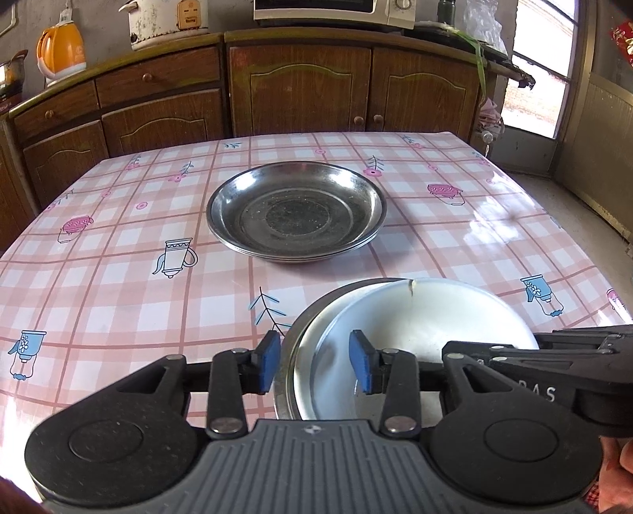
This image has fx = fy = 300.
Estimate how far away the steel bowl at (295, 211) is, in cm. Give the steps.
Real size ≈ 20.3 cm
Edge pixels: (207, 212), (385, 212)
Size in pixels = 385 - 207 = 178 px
Depth = focal length × real size / size in pixels = 300 × 20.3 / 178 = 34.2 cm
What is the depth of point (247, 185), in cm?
38.3
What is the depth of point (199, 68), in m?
0.575
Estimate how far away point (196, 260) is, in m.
0.305
